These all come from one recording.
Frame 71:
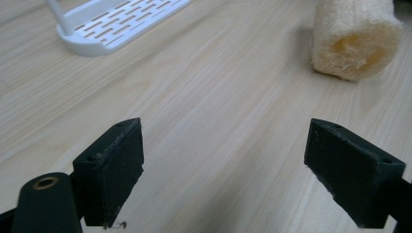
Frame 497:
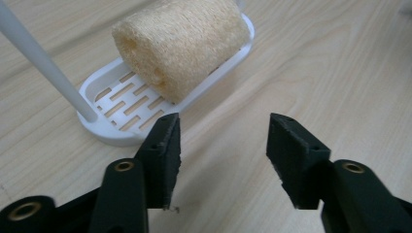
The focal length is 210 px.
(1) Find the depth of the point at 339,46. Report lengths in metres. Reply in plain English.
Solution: It's about 0.212 metres away.
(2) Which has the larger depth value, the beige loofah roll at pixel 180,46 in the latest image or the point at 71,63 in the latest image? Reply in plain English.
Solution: That's the point at 71,63 in the latest image.
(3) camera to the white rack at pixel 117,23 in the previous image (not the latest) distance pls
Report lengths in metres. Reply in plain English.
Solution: Approximately 0.231 metres.
